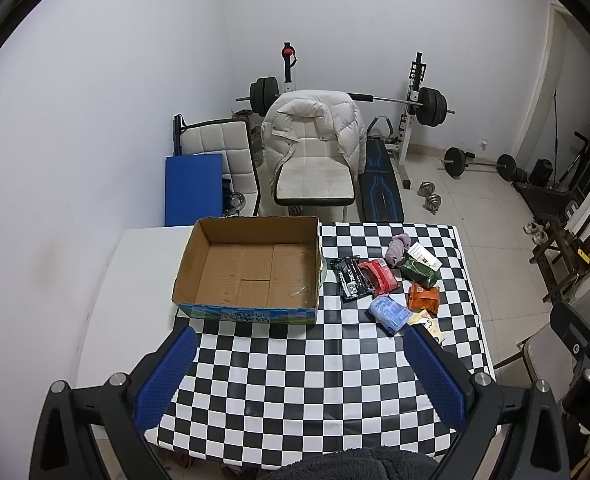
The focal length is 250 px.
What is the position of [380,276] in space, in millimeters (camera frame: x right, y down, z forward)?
(217, 90, 608)

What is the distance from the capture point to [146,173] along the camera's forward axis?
0.93 meters

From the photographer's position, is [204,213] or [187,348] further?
[204,213]

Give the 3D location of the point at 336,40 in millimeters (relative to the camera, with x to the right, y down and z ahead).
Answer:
(317, -1565, 1487)

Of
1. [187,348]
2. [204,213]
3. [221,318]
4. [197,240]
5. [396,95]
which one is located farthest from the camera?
[396,95]

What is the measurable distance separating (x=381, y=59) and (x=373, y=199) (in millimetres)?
1203

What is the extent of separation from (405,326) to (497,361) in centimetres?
115.6

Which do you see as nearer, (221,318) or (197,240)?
(221,318)

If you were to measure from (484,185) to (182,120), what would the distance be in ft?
8.55

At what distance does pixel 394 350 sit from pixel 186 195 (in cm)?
107.2

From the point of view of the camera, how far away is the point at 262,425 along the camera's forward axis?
43.0 cm

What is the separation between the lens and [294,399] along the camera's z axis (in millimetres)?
467

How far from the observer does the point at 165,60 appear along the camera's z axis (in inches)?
33.92

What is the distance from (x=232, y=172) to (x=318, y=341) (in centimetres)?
99.7

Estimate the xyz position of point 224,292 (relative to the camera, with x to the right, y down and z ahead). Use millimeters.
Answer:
(-188, 137, 634)

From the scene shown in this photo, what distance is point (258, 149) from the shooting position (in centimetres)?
214.5

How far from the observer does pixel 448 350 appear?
49.6 centimetres

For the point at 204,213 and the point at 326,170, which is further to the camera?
the point at 326,170

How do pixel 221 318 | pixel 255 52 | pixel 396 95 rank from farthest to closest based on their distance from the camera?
pixel 396 95 → pixel 255 52 → pixel 221 318

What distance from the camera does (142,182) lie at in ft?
3.00

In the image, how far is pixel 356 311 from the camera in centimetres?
58.9

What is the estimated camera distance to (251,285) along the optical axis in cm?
64.4

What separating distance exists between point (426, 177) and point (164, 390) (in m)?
2.38
